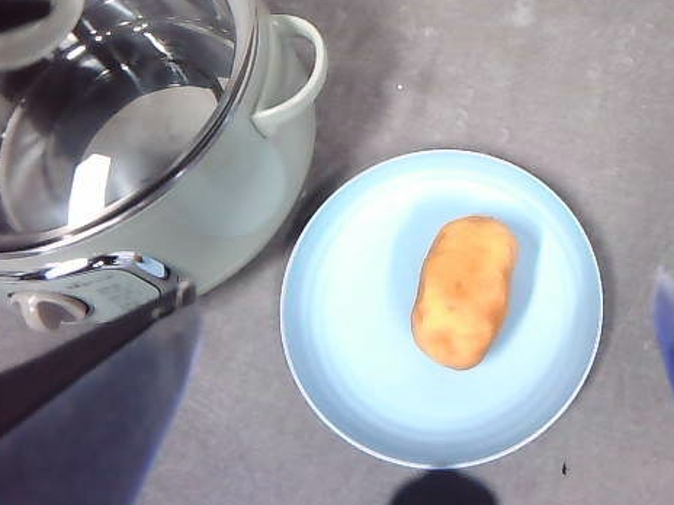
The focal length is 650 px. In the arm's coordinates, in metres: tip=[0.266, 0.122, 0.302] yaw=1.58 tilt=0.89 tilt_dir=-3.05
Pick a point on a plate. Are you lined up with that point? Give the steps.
Plate: at (350, 309)
Where the gripper would land, going straight down: (473, 457)
Gap right in the image ≈ -0.078 m
Gap up in the image ≈ 0.089 m
Image right, in the arm's axes = (cos(yaw), sin(yaw)) = (cos(1.58), sin(1.58)) = (-0.009, 1.000)
Image up, in the arm's axes = (-sin(yaw), cos(yaw)) = (-1.000, -0.009)
Move = gap right * image right + gap up * image up = -0.078 * (-0.009, 1.000) + 0.089 * (-1.000, -0.009) = (-0.088, -0.079) m
Target = tip + move = (0.266, 0.122) + (-0.088, -0.079) = (0.178, 0.043) m
Distance to move = sqrt((-0.088)^2 + (-0.079)^2) = 0.118 m
Lined up (within 0.02 m)? 0.118 >= 0.02, so no
